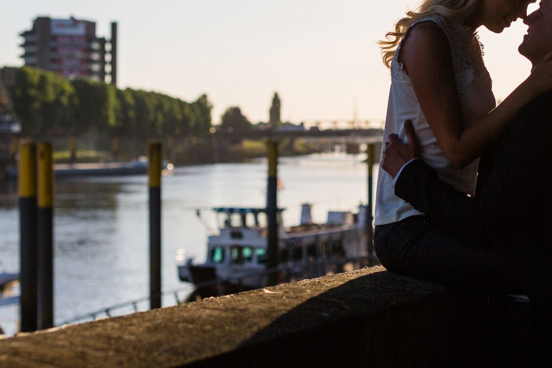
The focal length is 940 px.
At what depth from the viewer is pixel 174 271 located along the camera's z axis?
31.9m

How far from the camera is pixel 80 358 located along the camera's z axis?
4.23ft

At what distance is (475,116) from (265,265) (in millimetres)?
25145

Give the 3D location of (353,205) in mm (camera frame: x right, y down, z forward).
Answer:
(4608, 1257, 55532)

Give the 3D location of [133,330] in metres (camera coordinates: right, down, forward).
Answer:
(-0.22, 0.23, 1.48)

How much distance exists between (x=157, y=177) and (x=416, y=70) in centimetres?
1805

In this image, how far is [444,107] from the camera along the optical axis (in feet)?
6.68

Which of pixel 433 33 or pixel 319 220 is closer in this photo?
pixel 433 33

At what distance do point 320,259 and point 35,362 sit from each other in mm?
27956

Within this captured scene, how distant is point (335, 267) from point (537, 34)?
2665 cm

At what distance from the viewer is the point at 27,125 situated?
7706 centimetres

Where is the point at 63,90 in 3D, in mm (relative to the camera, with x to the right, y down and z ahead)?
(-18026, -7981, 80615)

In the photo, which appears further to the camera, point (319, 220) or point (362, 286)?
point (319, 220)

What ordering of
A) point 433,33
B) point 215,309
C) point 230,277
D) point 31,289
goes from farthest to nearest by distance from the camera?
point 230,277, point 31,289, point 433,33, point 215,309

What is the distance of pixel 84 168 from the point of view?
3149 inches

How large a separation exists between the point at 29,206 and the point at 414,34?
608 inches

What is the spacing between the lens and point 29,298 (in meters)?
16.4

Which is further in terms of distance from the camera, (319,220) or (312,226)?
(319,220)

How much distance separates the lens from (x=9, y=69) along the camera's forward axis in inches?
2940

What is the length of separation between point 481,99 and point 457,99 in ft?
0.33

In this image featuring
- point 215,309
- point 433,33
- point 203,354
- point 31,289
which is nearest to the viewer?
point 203,354

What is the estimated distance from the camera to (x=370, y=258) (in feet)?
82.2

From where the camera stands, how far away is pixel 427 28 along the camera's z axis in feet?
6.71
